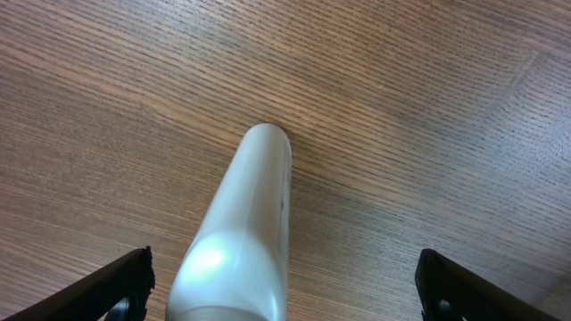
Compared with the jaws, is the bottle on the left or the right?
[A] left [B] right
A

